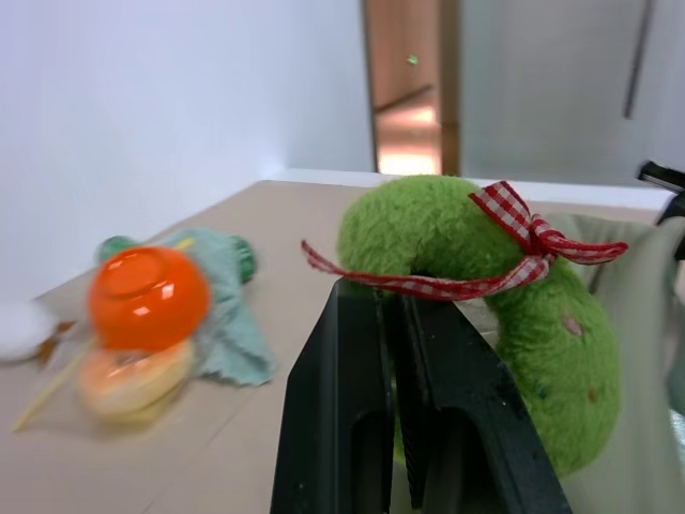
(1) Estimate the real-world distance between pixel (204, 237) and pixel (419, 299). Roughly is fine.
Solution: Somewhere around 408 mm.
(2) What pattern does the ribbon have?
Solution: The ribbon has a red and white checked gingham pattern.
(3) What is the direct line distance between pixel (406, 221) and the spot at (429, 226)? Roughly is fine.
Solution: About 5 mm apart.
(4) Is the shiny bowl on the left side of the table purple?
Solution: No, the shiny bowl on the left is orange.
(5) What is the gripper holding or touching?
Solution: A fuzzy green plush object with a ribbon.
